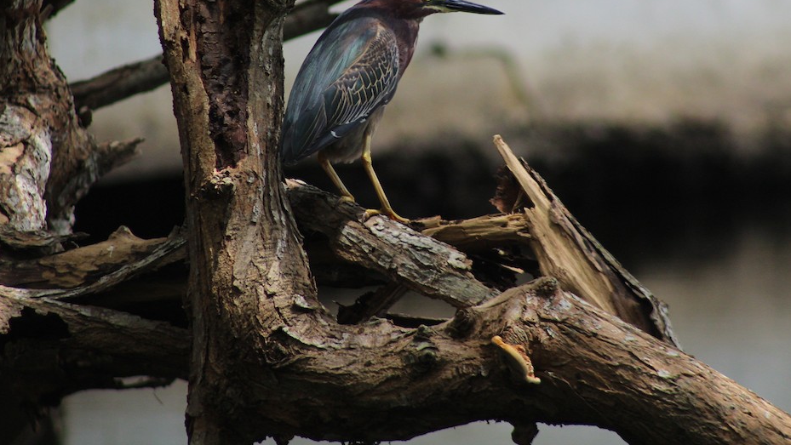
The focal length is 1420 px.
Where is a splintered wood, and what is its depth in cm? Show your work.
Position in the image: (577, 252)
Endpoints: (493, 138), (675, 344)
Apparent size = √((675 - 493)² + (344 - 138)²) = 275 px
Physical size ≈ 27.2 cm
Depth = focal length · physical size / apparent size = 1420 · 27.2 / 275 = 140.5 cm
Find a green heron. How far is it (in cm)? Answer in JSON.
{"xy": [358, 77], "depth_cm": 151.8}
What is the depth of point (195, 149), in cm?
132.1
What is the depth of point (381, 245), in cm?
139.3
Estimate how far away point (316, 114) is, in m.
1.492
